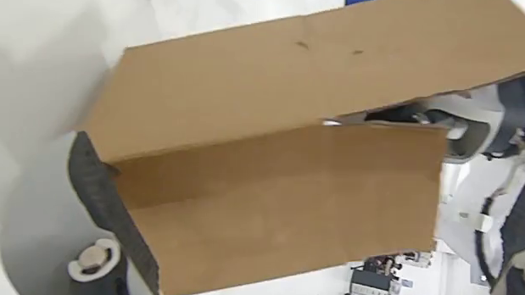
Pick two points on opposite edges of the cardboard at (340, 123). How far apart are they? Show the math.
Physical span ≈ 10.3 cm
Opposite edges: (314, 13), (371, 254)
Span in the image = √((371 − 314)² + (254 − 13)²) = 248 px
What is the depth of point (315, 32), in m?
0.161
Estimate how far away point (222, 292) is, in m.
0.358
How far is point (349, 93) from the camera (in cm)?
12.9
